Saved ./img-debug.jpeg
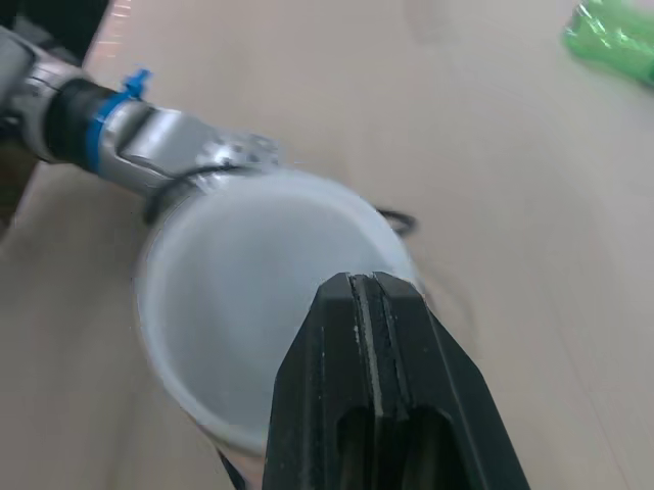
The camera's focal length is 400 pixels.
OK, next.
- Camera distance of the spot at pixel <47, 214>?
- The distance between the lens and the spot at pixel <47, 214> is 30.0 cm.
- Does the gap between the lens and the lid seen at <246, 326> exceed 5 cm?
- yes
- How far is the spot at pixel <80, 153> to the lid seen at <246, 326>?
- distance from the spot at pixel <80, 153> to the lid seen at <246, 326> is roughly 22.8 cm
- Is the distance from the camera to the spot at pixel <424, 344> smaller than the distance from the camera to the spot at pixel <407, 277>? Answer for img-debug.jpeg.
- yes
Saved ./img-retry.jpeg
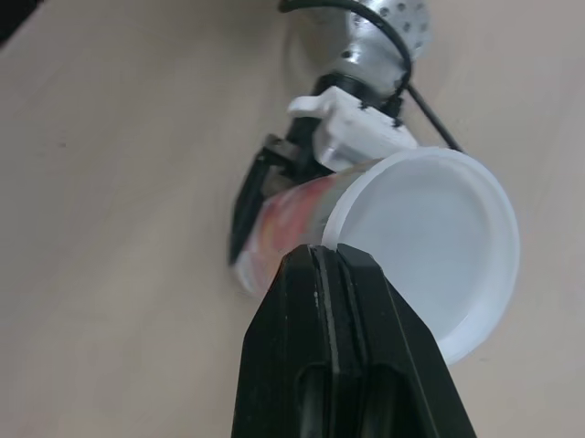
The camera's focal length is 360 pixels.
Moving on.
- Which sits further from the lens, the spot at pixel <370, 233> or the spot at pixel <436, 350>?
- Between the spot at pixel <436, 350> and the spot at pixel <370, 233>, the greater distance from the camera belongs to the spot at pixel <370, 233>.
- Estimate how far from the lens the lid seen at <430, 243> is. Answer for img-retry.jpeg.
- In camera coordinates, the lid seen at <430, 243> has a depth of 12.1 cm.
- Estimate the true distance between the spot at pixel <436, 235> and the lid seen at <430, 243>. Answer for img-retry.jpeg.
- The distance separating the spot at pixel <436, 235> and the lid seen at <430, 243> is roughly 0.3 cm.
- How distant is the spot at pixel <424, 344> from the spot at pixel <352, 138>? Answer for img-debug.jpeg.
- Straight-line distance, the spot at pixel <352, 138> to the spot at pixel <424, 344>: 32.4 cm.
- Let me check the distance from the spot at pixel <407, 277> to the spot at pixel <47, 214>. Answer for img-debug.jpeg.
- A straight line from the spot at pixel <407, 277> to the spot at pixel <47, 214> would be 30.6 cm long.
